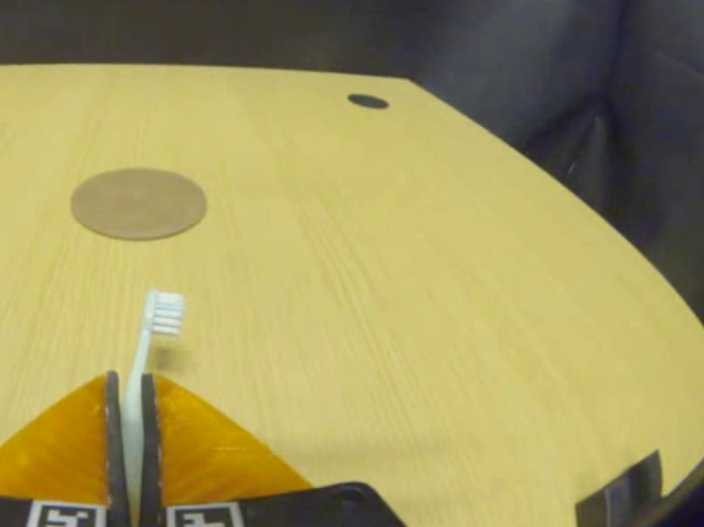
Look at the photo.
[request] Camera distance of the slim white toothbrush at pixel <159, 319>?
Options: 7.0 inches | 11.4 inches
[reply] 7.0 inches
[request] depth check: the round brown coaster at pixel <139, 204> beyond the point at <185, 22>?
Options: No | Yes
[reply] No
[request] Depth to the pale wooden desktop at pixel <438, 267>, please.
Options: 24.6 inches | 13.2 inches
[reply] 13.2 inches
